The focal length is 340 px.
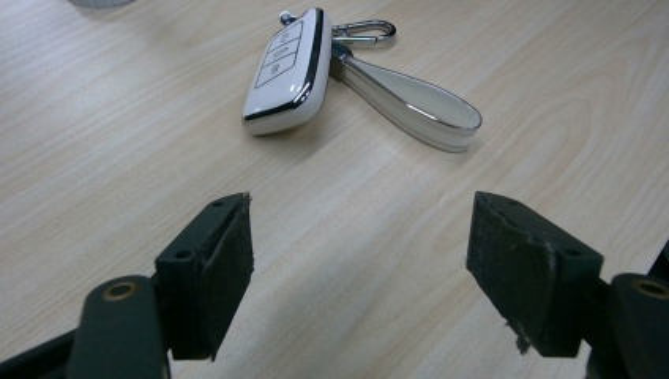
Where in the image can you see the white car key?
[286,71]

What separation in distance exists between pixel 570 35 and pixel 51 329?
30.4 cm

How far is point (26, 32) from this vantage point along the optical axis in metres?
0.198

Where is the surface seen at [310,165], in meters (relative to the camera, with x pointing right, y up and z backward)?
(-0.011, 0.011, -0.158)

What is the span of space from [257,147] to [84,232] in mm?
80

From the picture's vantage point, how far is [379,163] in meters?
0.160

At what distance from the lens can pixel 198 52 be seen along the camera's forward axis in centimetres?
19.4

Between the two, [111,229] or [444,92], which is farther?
[444,92]

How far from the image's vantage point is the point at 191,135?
16.5 cm

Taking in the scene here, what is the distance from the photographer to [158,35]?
201mm

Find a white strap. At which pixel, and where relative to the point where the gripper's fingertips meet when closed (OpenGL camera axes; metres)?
[414,101], offset (0.027, 0.047, -0.046)

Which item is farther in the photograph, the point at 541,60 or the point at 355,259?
the point at 541,60

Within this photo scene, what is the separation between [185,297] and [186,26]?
19.4 centimetres

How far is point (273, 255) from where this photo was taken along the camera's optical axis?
136 mm

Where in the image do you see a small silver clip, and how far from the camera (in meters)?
(363, 29), 0.207 meters

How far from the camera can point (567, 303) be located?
0.215ft

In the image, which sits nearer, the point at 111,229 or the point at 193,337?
the point at 193,337

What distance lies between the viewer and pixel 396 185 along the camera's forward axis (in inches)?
6.08

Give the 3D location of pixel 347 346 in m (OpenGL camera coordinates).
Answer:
(0.005, -0.056, -0.120)

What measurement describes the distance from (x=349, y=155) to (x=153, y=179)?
0.089 metres
